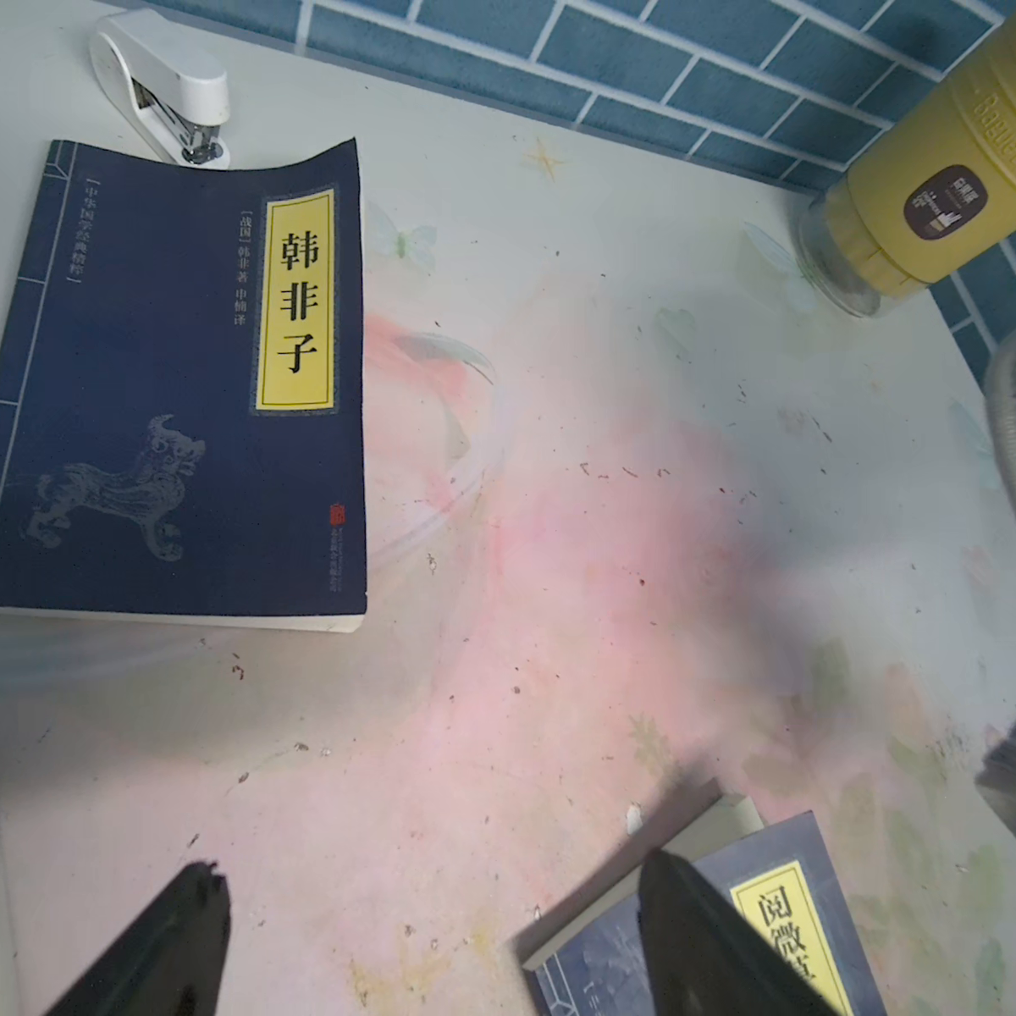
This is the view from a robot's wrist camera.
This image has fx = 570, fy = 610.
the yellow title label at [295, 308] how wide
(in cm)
Somewhere near 2.9 cm.
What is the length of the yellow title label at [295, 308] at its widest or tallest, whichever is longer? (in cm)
I'd say 8.9 cm.
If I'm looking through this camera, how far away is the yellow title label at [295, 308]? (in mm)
Maybe 227 mm.
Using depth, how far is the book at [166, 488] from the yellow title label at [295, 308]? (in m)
Estimated: 0.084 m.
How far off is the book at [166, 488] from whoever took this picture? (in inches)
I'd say 7.9 in.
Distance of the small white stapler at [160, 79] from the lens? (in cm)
22.8 cm or so.
